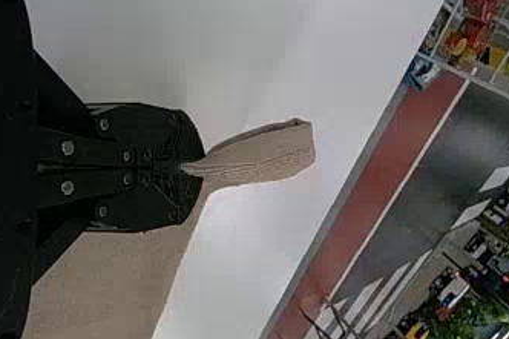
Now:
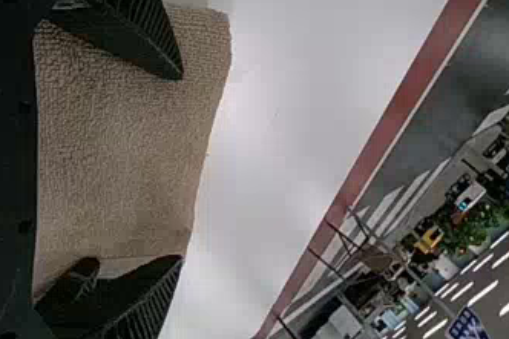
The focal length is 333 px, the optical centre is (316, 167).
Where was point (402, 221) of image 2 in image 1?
[384, 316]
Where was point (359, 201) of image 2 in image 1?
[337, 292]
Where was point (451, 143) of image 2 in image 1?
[431, 235]
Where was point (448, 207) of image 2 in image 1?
[433, 303]
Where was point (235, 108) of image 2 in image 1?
[206, 225]
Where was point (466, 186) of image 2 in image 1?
[450, 280]
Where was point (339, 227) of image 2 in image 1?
[315, 319]
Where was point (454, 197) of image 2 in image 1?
[438, 291]
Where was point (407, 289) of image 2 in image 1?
out of view
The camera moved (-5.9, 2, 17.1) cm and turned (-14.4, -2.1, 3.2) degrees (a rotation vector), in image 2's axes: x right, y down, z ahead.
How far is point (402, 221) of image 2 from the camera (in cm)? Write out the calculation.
Match in image 1: (384, 316)
Lens distortion: small
Without the rotation = (384, 316) rotated by (14.4, 2.1, -3.2) degrees = (397, 221)
Disparity in x = 397 - 402 = -5 px, too small to triangulate
Depth ≈ 690.1 cm
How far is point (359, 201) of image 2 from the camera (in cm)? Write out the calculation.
Match in image 1: (337, 292)
Lens distortion: small
Without the rotation = (337, 292) rotated by (14.4, 2.1, -3.2) degrees = (352, 202)
Disparity in x = 352 - 359 = -7 px, too small to triangulate
Depth ≈ 396.6 cm
